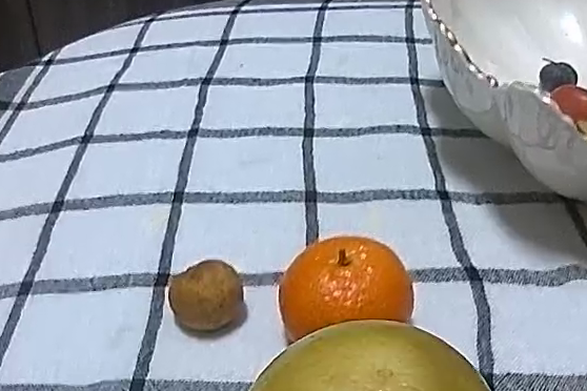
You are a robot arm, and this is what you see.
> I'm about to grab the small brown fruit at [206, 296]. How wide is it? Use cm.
2.7 centimetres
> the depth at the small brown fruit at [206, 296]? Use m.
0.224 metres
